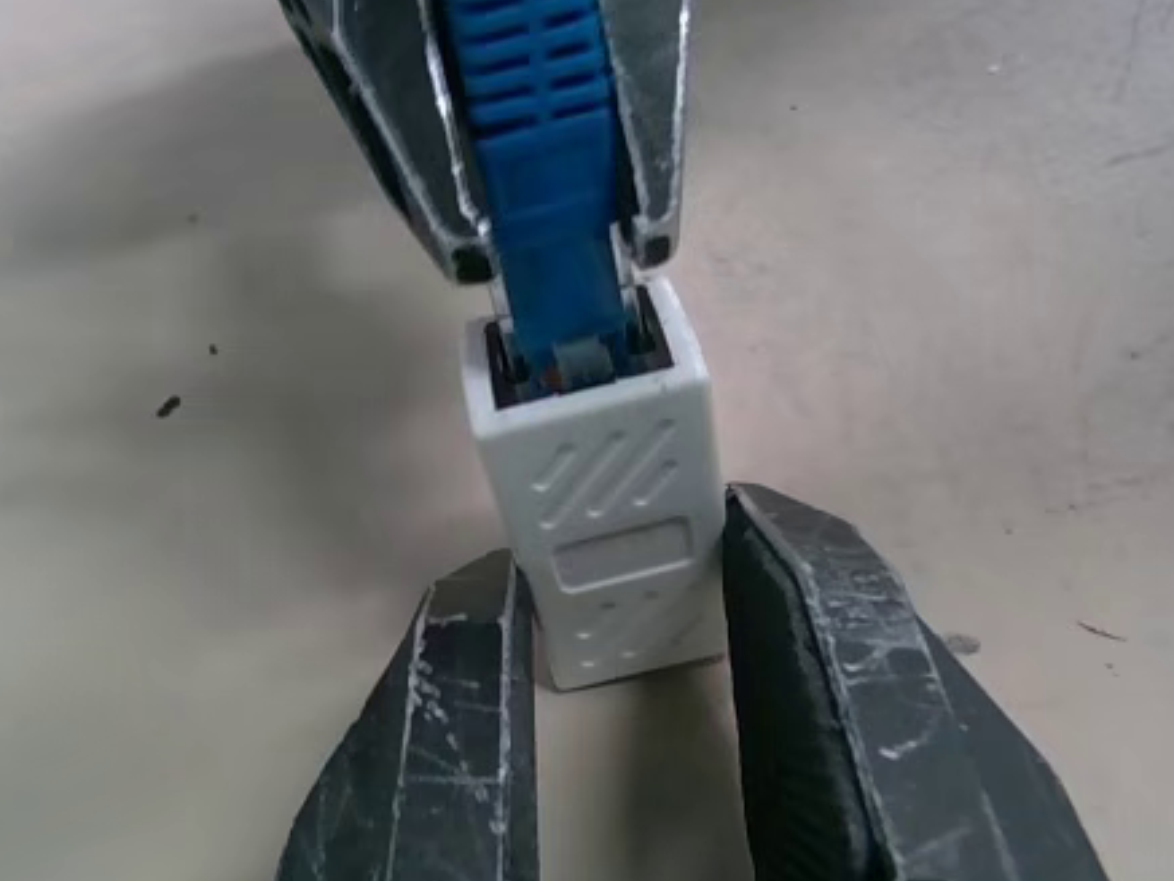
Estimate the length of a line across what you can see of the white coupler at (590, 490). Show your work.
Physical span ≈ 1.9 cm
Edge pixels: (499, 512), (716, 462)
Span in pixels = √((716 - 499)² + (512 - 462)²) = 223 px
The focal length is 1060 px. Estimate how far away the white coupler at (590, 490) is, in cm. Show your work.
Depth = focal length × physical span / span in pixels = 1060 × 1.9 / 223 = 9.0 cm
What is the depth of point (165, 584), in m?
0.117
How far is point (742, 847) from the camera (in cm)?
9.5
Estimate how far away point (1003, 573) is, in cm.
10.4
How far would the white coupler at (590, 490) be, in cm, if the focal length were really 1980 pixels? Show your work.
Depth = focal length × physical span / span in pixels = 1980 × 1.9 / 223 = 16.9 cm
